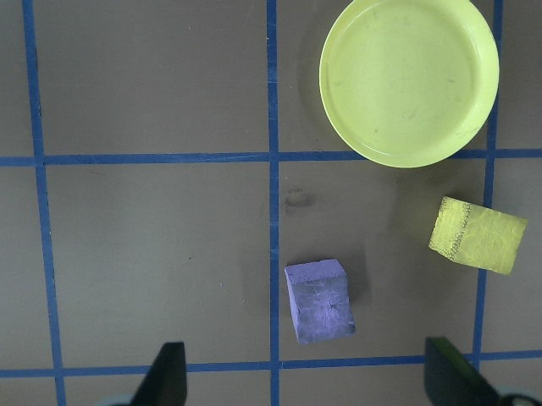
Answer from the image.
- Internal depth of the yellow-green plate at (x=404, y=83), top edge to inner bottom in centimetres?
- 1.5 centimetres.
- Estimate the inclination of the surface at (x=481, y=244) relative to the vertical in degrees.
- 89 degrees.
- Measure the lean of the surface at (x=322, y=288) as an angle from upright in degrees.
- 89 degrees.
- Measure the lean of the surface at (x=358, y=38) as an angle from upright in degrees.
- 85 degrees.
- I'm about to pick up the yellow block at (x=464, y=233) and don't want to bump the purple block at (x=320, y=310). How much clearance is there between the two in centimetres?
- 10.2 centimetres.
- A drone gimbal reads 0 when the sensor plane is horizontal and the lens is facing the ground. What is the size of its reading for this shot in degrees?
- 9 degrees.
